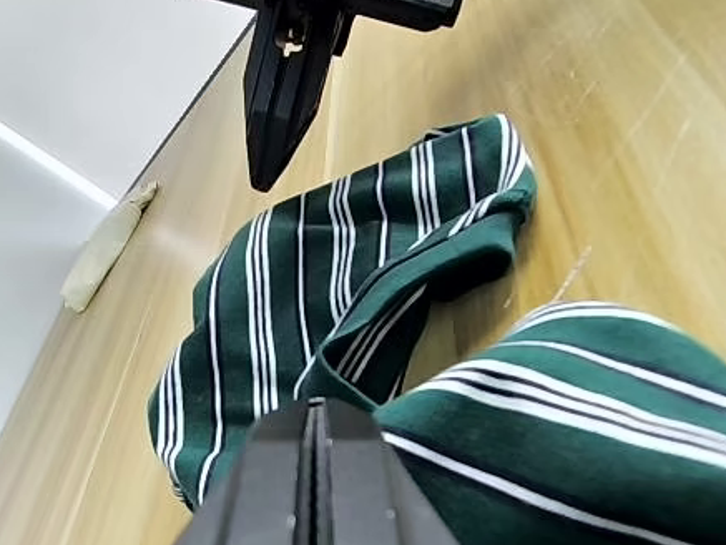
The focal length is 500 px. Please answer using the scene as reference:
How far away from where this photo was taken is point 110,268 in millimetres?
726

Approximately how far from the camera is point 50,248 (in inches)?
33.05

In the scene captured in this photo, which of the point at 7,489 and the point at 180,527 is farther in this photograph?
the point at 7,489

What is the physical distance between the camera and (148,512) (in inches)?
10.55

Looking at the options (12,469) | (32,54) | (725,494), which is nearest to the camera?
(725,494)

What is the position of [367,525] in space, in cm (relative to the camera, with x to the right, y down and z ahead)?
(0.1, 3.2, 6.0)

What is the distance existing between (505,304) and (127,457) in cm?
29.0

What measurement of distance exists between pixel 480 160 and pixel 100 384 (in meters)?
0.43

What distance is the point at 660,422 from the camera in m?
0.09

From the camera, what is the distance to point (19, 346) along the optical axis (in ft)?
2.40

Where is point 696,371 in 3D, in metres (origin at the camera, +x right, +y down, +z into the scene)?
(0.061, 0.019, 0.098)

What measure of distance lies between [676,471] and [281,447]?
0.210 ft

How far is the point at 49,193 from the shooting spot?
873 millimetres

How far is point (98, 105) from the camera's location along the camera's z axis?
2.734 feet

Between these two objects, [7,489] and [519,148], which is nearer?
[519,148]

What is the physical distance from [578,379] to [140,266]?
1.946 ft

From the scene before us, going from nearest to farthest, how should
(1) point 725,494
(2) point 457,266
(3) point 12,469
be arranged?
(1) point 725,494 → (2) point 457,266 → (3) point 12,469

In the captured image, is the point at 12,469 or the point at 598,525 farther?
the point at 12,469

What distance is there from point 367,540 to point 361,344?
0.10 meters

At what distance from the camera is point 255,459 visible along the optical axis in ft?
0.24

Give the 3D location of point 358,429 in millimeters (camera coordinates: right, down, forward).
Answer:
(-1, 27, 83)

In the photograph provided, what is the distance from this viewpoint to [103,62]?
798mm

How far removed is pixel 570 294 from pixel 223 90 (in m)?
0.69
